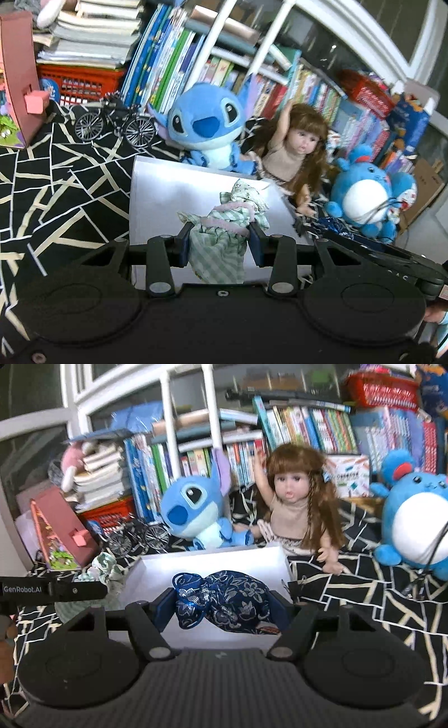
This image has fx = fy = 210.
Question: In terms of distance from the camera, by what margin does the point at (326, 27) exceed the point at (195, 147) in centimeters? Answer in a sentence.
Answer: How much farther the point at (326, 27) is than the point at (195, 147) from the camera: 12.3 centimetres.

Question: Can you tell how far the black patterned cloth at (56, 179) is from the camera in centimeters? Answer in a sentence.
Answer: The black patterned cloth at (56, 179) lies at roughly 24.9 centimetres from the camera.

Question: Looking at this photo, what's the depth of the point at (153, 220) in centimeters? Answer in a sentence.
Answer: The distance from the camera to the point at (153, 220) is 28.4 centimetres.

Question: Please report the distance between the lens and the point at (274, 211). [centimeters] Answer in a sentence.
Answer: As far as I can tell, the point at (274, 211) is 41.9 centimetres from the camera.

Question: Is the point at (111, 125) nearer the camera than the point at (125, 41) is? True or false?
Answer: false

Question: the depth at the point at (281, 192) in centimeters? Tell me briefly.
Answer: The depth of the point at (281, 192) is 44.3 centimetres.

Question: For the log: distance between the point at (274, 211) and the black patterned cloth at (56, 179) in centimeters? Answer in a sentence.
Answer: distance from the point at (274, 211) to the black patterned cloth at (56, 179) is roughly 40.8 centimetres

